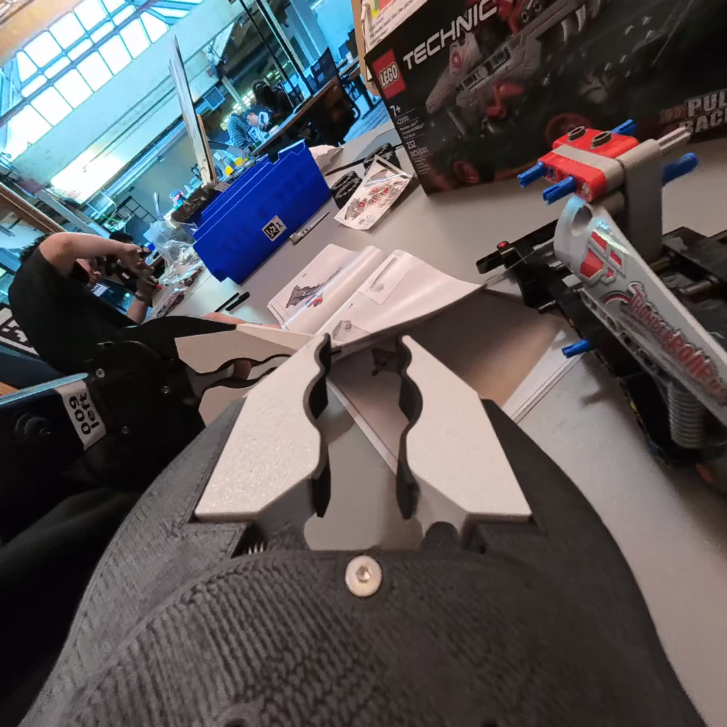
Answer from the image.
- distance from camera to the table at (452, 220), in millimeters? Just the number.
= 300
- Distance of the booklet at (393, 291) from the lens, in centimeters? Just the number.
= 23.9
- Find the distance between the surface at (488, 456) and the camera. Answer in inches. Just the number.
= 2.9
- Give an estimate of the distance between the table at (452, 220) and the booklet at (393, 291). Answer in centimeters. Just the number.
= 12.2
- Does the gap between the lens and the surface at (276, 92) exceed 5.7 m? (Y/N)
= N
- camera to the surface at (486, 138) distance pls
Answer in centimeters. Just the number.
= 26.8
